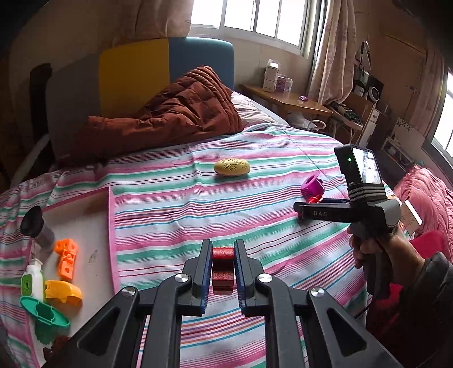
Q: Determine the length of the yellow textured oval toy. Measure in mm. Tell me briefly.
A: It's about 74 millimeters long.
Q: What's the z-distance of the striped bedspread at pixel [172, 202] from the camera (mm)? Tell me briefly.
A: About 288 millimeters.
Q: Estimate the camera's range to the yellow textured oval toy. Measure in mm. Tell me briefly.
A: That's 339 millimeters.
